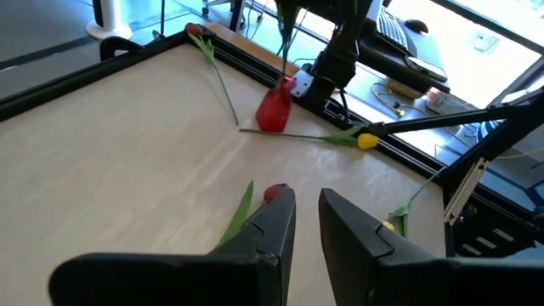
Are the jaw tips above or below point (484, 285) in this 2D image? above
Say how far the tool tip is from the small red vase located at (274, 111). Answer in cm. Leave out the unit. 44.2
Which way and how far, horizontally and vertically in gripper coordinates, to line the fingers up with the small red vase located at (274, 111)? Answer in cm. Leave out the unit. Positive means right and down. -1.3, 4.8
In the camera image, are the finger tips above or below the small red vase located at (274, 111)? below
